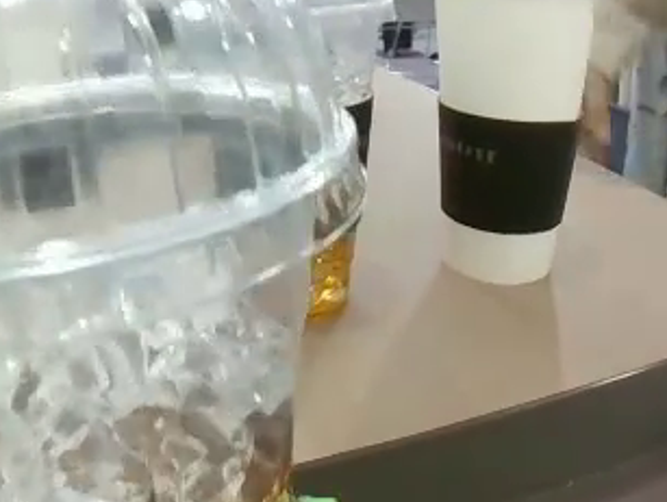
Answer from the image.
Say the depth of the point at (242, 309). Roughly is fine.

81 mm.

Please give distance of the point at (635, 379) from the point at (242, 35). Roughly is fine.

Around 239 mm.

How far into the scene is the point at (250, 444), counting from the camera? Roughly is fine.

It's 91 mm away.

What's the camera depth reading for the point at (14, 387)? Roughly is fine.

73 mm from the camera.

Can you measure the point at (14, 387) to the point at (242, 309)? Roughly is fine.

Estimated: 25 mm.

